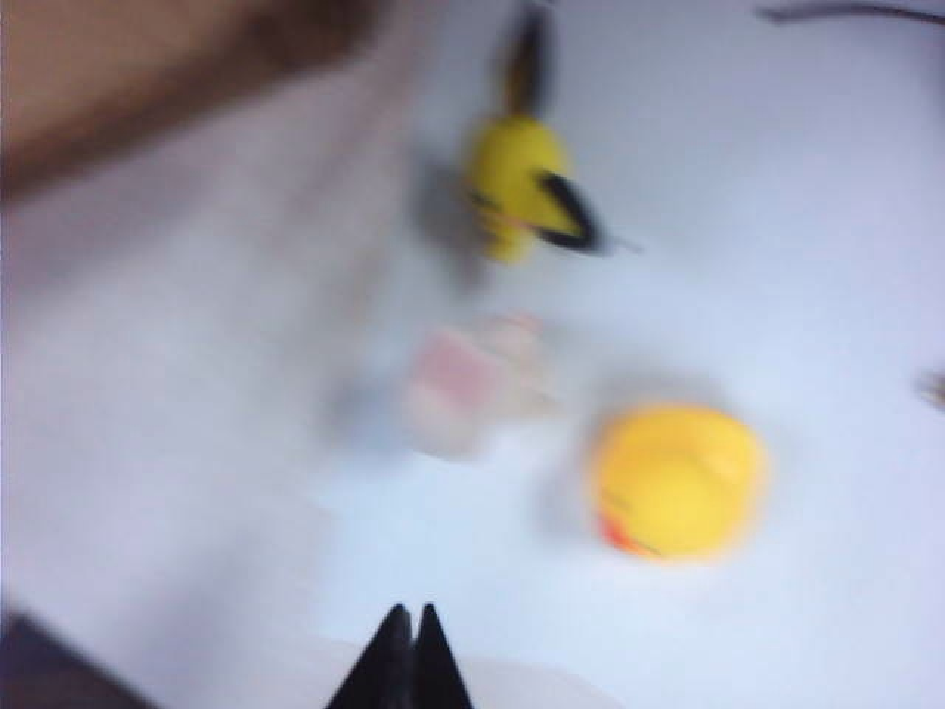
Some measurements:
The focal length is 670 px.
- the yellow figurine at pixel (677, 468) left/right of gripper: right
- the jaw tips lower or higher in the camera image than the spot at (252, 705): higher
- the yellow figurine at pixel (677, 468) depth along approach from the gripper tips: 0.072 m
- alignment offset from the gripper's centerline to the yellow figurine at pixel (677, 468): right by 0.058 m; down by 0.036 m
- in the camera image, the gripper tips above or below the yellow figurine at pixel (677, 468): below
